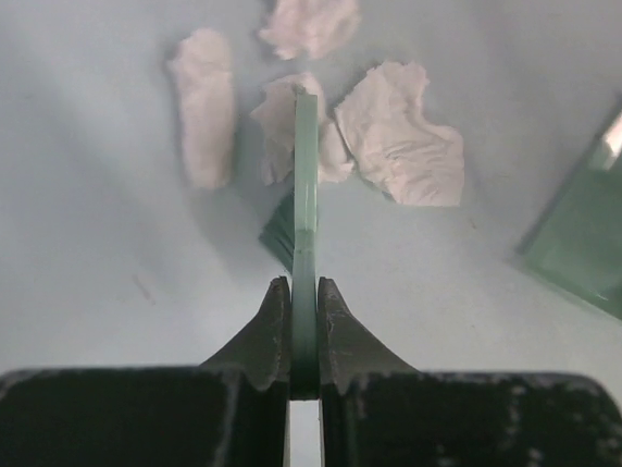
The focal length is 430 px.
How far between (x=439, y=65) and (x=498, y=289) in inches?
6.48

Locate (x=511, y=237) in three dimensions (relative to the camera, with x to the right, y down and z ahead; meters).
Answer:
(0.146, 0.003, 0.306)

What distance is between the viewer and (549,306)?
1.038 ft

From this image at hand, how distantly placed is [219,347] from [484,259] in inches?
8.06

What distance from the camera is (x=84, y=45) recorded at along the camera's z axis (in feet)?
0.896

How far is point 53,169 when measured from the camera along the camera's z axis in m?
0.285

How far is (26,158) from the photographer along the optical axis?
283 millimetres

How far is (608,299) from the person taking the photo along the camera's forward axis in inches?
12.51

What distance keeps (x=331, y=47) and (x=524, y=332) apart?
251mm

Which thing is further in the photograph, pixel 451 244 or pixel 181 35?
pixel 451 244

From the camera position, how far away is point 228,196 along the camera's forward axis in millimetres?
293

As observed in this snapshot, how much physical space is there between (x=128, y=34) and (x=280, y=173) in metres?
0.130

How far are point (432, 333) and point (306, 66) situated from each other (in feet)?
0.689

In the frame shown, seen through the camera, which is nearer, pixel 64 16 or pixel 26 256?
pixel 64 16

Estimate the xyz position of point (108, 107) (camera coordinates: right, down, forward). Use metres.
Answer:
(-0.133, -0.083, 0.280)

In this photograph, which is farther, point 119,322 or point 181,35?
point 119,322

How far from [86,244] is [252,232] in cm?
11.5

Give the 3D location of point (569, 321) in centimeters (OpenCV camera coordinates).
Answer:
(19.8, 6.7, 31.9)

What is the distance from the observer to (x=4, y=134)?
11.03 inches

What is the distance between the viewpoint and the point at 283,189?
29.4cm

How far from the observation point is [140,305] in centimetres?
30.3
